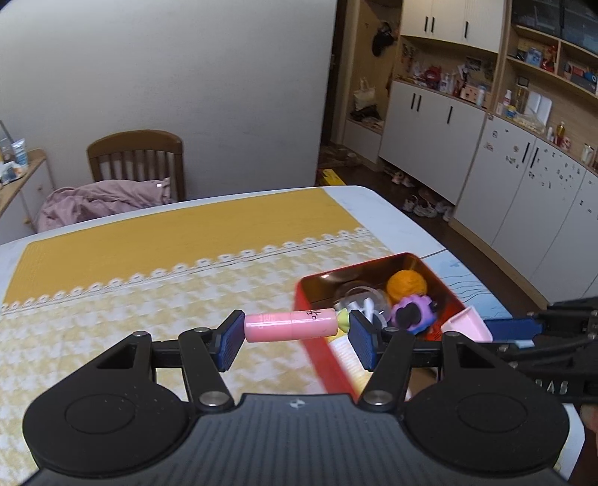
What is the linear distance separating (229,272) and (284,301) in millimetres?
93

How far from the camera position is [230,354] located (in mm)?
110

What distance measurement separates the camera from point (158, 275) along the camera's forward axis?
0.37 metres

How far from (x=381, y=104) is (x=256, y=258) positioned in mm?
2948

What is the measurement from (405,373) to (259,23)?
4.089 ft

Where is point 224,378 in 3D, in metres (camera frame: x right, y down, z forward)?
(-0.077, 0.138, 0.271)

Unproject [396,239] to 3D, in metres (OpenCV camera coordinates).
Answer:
(0.187, -0.019, 0.503)

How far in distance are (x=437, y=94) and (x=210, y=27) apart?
1.79 m

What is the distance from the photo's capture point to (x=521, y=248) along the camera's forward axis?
4.801ft

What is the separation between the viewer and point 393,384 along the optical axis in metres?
0.07

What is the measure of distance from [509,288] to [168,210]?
6.623ft

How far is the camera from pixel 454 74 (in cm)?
181.8

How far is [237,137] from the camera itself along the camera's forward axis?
114.5cm

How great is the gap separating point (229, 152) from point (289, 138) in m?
0.29

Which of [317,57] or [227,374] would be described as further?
[317,57]

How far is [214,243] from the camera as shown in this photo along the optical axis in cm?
43.9

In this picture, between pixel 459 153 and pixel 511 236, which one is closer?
pixel 511 236

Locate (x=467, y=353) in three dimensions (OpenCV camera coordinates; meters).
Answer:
(0.060, 0.037, 0.080)

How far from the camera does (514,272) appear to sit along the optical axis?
60.47 inches

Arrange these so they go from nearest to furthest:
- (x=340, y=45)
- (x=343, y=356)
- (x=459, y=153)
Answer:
1. (x=343, y=356)
2. (x=459, y=153)
3. (x=340, y=45)

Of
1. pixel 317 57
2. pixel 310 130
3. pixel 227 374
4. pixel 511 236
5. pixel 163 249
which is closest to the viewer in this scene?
pixel 227 374

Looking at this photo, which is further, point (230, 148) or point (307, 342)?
point (230, 148)

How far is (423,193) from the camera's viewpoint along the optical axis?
2295 mm
